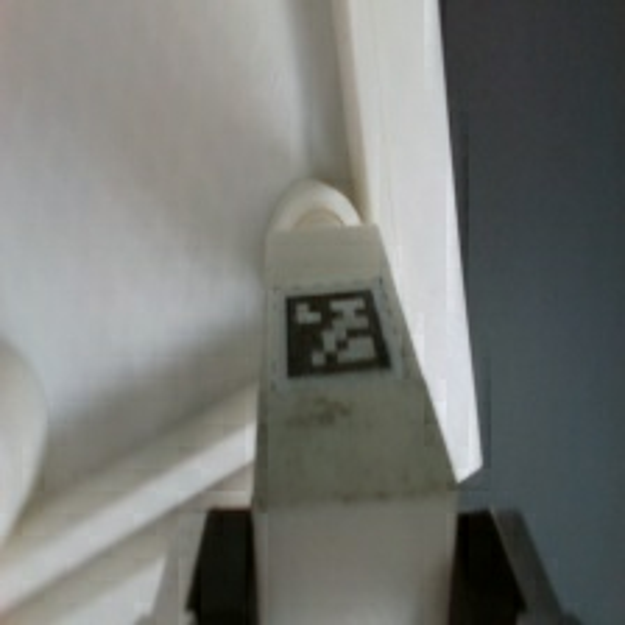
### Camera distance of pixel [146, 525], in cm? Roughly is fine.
14 centimeters

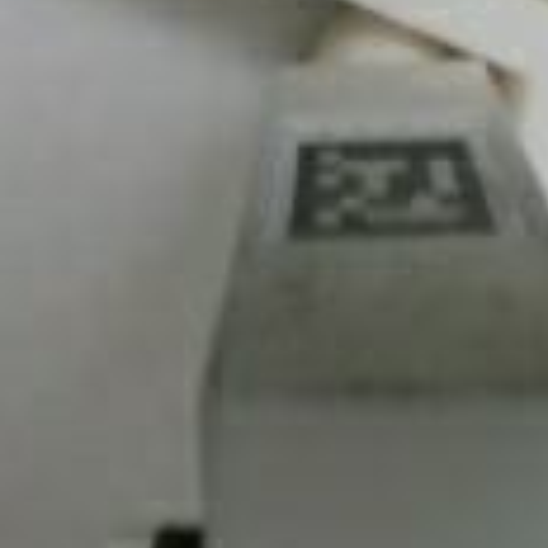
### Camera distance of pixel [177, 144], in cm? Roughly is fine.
15 centimeters

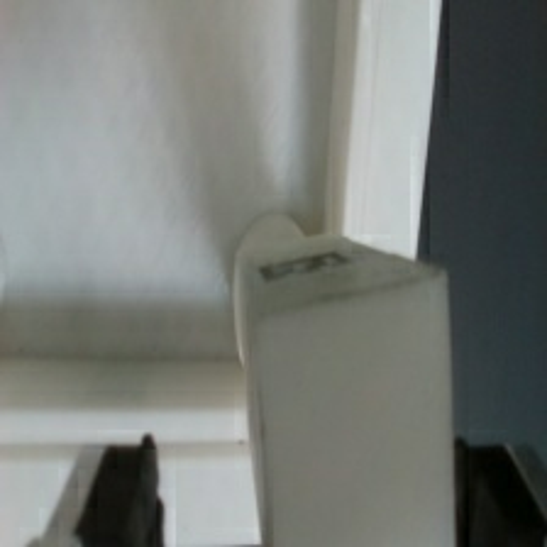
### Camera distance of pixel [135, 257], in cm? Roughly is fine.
15 centimeters

